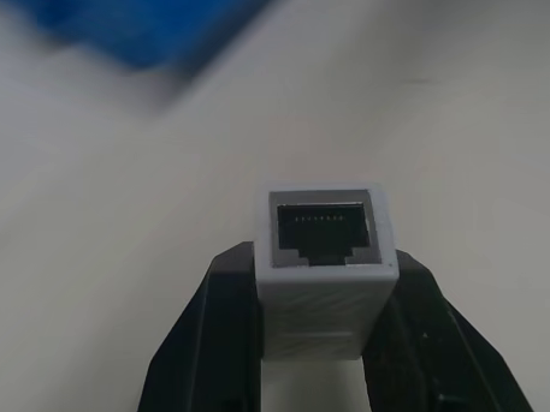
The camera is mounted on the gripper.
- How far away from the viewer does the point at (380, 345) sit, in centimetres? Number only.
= 7.7
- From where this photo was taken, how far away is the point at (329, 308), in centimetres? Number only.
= 7.6
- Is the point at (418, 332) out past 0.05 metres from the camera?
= Yes
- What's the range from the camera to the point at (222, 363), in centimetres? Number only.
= 6.2
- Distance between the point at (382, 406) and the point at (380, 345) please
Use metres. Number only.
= 0.010
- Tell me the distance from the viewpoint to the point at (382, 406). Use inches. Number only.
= 3.0
